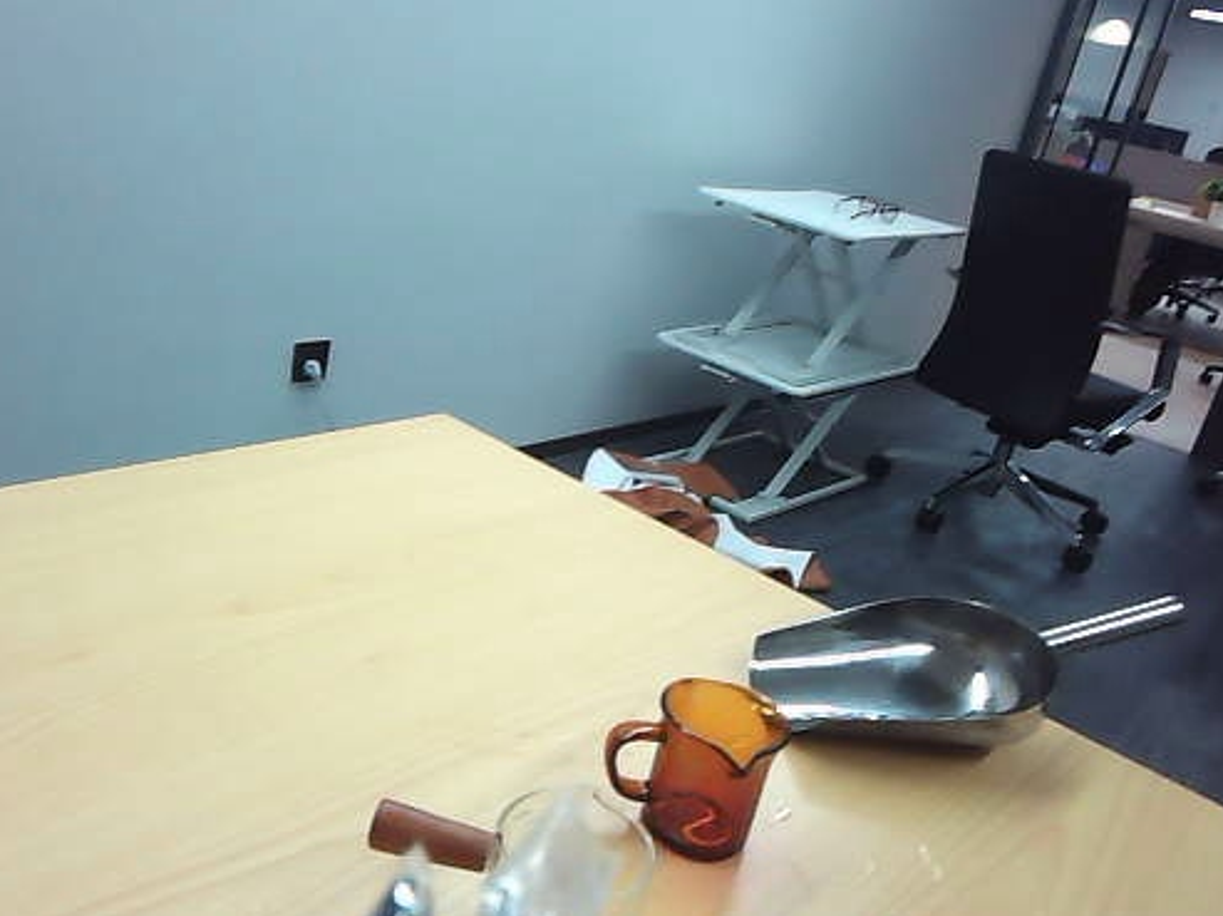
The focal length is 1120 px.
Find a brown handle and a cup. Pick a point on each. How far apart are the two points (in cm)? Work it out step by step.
Brown handle: pixel (398, 827), depth ~ 42.1 cm
Cup: pixel (718, 733), depth ~ 49.6 cm
Difference across the image ~ 13.2 cm
Depth difference = 49.6 - 42.1 = 7.5 cm
Distance = sqrt(difference across the image**2 + depth difference**2) = sqrt(13.2**2 + 7.5**2) = 15.2 cm
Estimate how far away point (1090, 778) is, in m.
0.632
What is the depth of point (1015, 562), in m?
2.863
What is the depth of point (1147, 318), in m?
4.660
